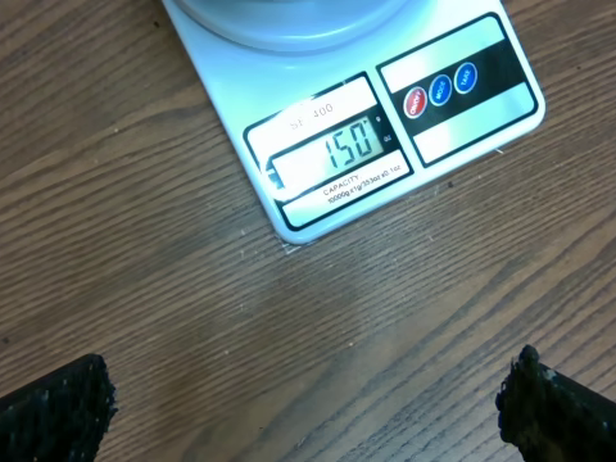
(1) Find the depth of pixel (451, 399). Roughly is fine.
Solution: about 21 centimetres
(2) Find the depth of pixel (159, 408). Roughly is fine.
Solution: about 21 centimetres
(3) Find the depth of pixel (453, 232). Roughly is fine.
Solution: about 22 centimetres
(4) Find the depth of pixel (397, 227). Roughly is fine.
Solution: about 22 centimetres
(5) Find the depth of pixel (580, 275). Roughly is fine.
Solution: about 22 centimetres
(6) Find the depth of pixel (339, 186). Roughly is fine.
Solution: about 20 centimetres
